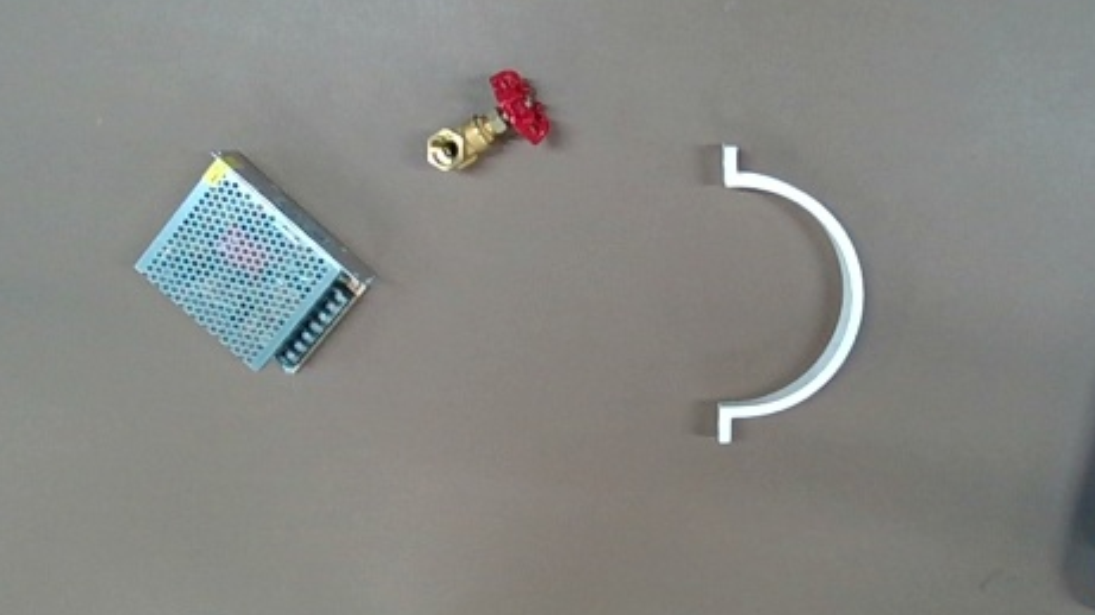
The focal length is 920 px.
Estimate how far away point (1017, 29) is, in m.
0.575
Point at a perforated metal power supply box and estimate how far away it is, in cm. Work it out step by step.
Location: (243, 257)
Opposite edges: (182, 205), (329, 332)
Size in pixels = sqrt((329 - 182)^2 + (332 - 205)^2) = 194 px
Physical size: about 12.8 cm
Distance from the camera = focal length * physical size / size in pixels = 920 * 12.8 / 194 = 60.7 cm
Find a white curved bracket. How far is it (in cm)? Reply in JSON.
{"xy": [749, 409], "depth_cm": 61.6}
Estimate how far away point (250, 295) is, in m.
0.626
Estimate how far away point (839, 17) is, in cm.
58.3
